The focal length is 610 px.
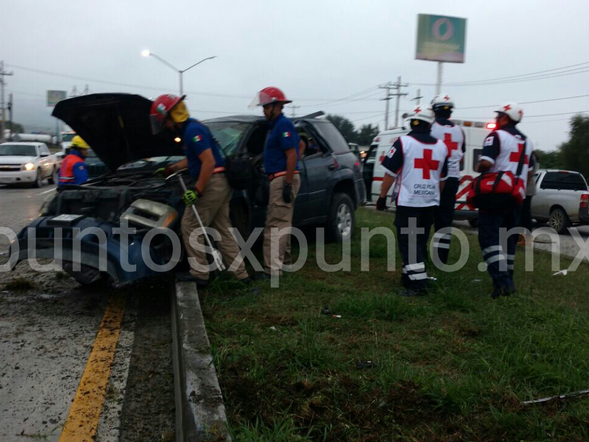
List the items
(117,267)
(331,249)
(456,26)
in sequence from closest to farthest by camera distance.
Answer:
(117,267), (331,249), (456,26)

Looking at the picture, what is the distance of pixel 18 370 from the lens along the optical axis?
3.96 metres

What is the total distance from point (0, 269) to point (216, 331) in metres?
3.89

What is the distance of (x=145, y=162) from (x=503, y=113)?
13.2 ft

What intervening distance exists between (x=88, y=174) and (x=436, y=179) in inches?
291

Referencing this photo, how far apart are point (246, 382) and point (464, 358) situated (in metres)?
1.44

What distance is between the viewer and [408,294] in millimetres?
5599

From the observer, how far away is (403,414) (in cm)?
312

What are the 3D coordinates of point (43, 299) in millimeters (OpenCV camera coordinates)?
(-2373, 745, 5715)

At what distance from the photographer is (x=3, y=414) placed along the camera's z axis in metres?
3.34

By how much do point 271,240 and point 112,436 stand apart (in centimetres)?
327

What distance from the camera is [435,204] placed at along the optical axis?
576 centimetres

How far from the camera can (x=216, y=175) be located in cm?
577

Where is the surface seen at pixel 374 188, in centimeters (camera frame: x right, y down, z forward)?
(211, -86, 1596)

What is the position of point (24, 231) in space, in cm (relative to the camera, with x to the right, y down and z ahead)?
(-244, 9, 546)

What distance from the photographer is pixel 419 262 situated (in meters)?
5.67

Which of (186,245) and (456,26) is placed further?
(456,26)

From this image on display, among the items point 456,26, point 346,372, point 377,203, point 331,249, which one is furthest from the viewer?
point 456,26

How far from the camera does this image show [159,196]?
5.86 meters

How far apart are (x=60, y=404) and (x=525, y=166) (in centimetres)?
440

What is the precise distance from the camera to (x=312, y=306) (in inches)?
201

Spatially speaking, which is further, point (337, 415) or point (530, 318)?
point (530, 318)

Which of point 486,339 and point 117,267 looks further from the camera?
point 117,267
